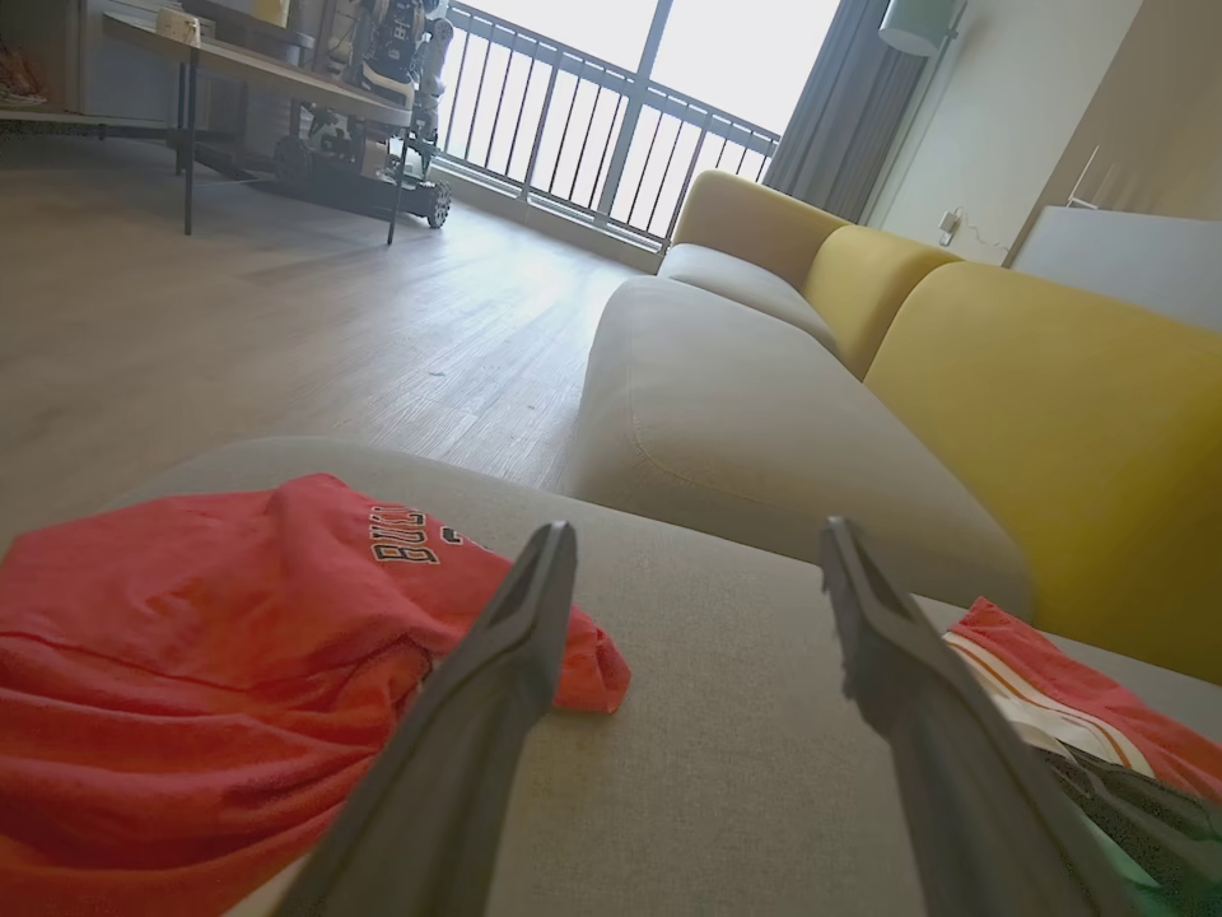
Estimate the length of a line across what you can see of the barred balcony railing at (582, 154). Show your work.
Actual span ≈ 72.7 cm
Edges: (561, 208), (618, 67)
Span in the image = √((618 - 561)² + (208 - 67)²) = 152 px
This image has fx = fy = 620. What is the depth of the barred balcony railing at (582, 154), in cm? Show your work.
Distance from the camera = focal length · actual span / span in the image = 620 · 72.7 / 152 = 296.5 cm
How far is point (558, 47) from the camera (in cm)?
298.6
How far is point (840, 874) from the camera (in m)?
0.25
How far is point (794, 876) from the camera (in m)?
0.24
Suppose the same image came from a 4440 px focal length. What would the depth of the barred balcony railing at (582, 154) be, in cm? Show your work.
Distance from the camera = focal length · actual span / span in the image = 4440 · 72.7 / 152 = 2123.6 cm
